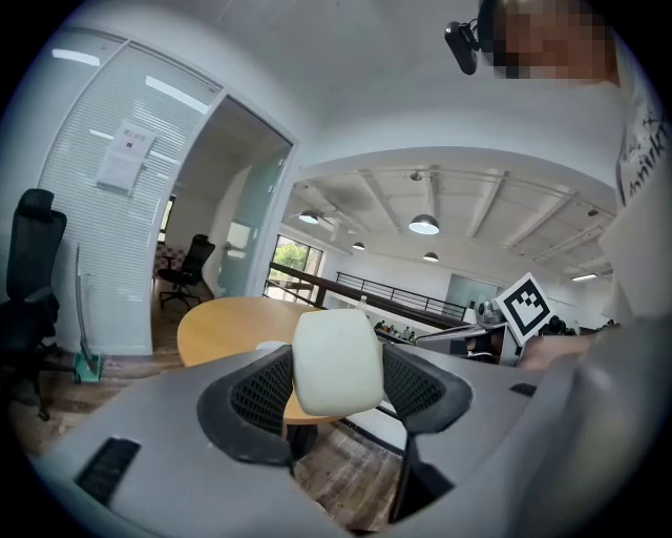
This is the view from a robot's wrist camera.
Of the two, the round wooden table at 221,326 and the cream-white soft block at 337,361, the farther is the round wooden table.
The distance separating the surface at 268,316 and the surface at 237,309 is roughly 0.6 feet.
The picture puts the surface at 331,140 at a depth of 5.1 feet.
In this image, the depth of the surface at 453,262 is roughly 17.2 feet.
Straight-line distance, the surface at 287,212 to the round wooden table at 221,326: 16.0 feet.
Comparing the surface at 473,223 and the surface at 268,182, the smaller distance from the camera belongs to the surface at 268,182.
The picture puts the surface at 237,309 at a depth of 2.5 feet.
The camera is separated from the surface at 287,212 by 15.9 feet.
